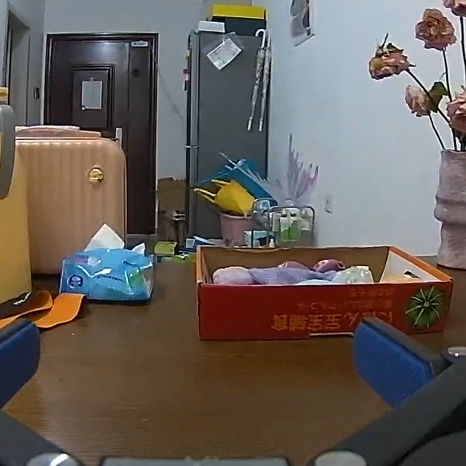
Input: Starting from the centre of the picture, which direction leads toward the blue tissue pack, right or left?
Output: left
Input: Which side, right or left, should the arm veer to avoid clipping the blue tissue pack?
Output: right
